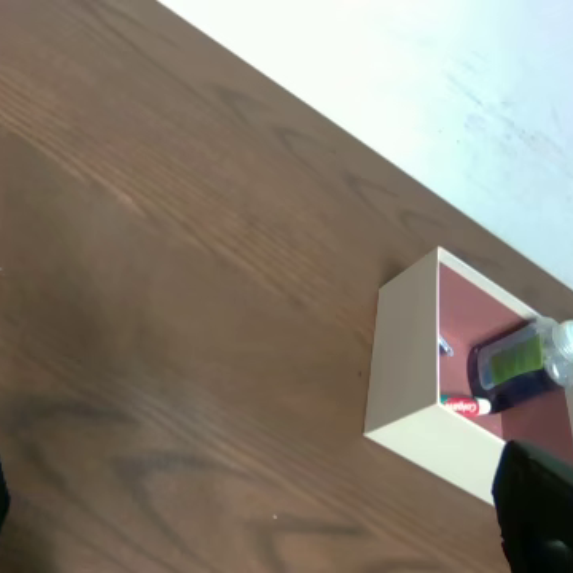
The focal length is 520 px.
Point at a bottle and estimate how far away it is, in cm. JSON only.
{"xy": [526, 363], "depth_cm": 52.7}
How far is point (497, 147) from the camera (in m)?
0.70
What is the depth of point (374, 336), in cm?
54.8
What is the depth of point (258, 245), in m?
0.54
